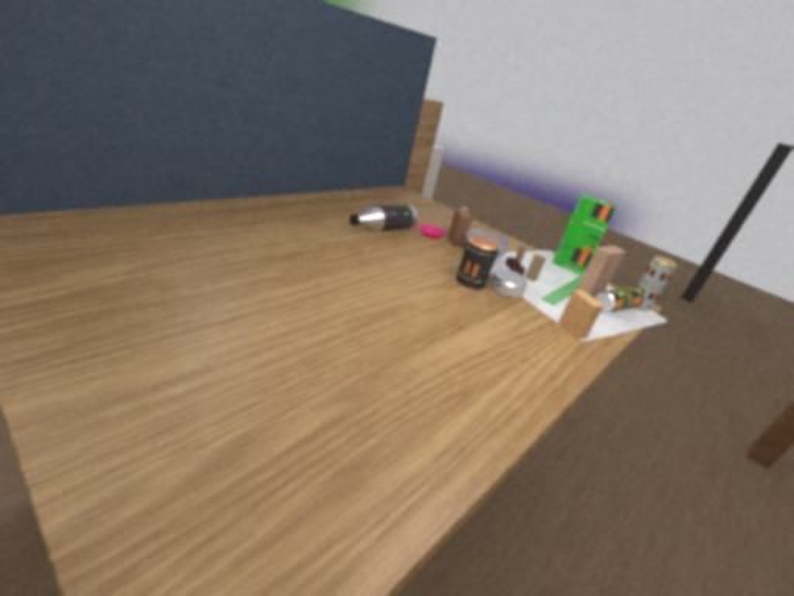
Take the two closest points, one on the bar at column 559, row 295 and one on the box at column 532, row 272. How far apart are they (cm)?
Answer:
5.5
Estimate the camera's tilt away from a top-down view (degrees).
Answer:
61
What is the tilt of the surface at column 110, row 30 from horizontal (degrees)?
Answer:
90
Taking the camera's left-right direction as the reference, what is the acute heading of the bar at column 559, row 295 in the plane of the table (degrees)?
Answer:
47
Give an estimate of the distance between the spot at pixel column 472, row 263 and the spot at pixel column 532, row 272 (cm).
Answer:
22.7
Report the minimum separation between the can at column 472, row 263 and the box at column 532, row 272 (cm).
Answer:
14.9
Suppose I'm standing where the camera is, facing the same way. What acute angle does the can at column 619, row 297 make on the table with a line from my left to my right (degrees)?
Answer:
29
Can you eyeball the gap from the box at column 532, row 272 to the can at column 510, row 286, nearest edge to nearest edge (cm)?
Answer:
7.6
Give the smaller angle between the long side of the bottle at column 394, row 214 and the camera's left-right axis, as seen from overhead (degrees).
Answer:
36
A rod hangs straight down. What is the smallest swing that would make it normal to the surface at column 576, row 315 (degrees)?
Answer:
90
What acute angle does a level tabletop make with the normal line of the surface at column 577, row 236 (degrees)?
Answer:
0
